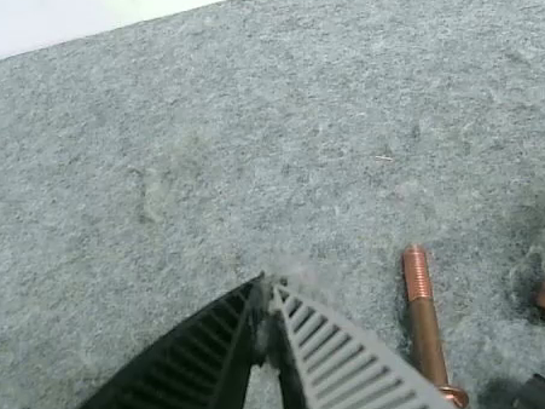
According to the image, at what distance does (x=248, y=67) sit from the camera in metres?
0.36

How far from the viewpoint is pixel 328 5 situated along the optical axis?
0.39 meters

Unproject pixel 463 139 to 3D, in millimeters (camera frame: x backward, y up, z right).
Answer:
(-265, 32, 94)

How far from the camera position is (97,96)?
378 mm

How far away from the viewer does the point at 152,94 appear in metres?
0.36

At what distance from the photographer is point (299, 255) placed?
0.24 m

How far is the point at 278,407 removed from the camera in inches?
7.85

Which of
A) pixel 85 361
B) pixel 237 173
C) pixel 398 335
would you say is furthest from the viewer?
pixel 237 173

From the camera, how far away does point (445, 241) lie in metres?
0.23

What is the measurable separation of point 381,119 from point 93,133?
0.18m

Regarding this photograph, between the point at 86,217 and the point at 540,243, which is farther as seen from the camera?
the point at 86,217

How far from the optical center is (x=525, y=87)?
0.916 feet

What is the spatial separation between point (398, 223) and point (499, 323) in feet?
0.20

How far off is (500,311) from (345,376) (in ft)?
0.42

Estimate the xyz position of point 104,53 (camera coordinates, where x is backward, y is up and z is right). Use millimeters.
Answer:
(-417, 113, -126)

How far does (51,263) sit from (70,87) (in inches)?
6.44

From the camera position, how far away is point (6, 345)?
0.25 metres

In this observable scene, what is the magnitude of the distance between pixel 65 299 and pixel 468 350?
180 mm

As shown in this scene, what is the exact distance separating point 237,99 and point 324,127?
2.62 inches

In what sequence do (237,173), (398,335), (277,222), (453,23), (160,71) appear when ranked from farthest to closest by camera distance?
(160,71)
(453,23)
(237,173)
(277,222)
(398,335)

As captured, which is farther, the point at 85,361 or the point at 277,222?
the point at 277,222

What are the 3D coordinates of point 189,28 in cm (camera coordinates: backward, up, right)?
(-41.3, 13.2, -6.2)
